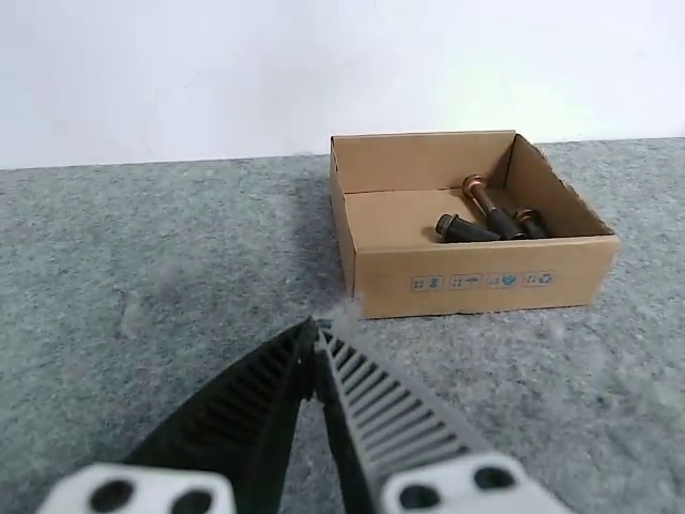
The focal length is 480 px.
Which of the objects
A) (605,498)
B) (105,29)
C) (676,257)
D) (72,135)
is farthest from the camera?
(72,135)

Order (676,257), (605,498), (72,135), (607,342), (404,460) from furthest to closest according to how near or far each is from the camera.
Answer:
1. (72,135)
2. (676,257)
3. (607,342)
4. (605,498)
5. (404,460)

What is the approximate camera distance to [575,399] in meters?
0.25

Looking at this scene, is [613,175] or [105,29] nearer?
[105,29]

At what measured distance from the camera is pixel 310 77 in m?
0.43

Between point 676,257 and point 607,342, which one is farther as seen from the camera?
point 676,257

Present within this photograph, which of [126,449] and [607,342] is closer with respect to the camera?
[126,449]

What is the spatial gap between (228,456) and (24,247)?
34.2 cm

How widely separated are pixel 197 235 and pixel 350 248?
14.1cm

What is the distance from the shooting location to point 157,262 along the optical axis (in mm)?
335

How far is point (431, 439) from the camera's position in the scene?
85 mm

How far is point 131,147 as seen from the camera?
17.49 inches

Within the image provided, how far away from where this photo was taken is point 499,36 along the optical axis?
42.7cm

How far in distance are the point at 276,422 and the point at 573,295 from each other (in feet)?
0.83

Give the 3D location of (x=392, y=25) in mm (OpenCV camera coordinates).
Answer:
(42, -196, 410)

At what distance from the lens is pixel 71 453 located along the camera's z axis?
0.22 m

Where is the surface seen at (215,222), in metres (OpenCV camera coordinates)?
(-0.098, -0.027, 0.375)

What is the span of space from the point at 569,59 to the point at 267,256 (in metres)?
0.34

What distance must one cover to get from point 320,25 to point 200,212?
185mm

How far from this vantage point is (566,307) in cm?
30.1

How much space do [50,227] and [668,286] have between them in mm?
440

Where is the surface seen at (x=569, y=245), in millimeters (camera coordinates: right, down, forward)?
(126, -6, 269)

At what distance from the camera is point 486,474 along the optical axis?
76 millimetres
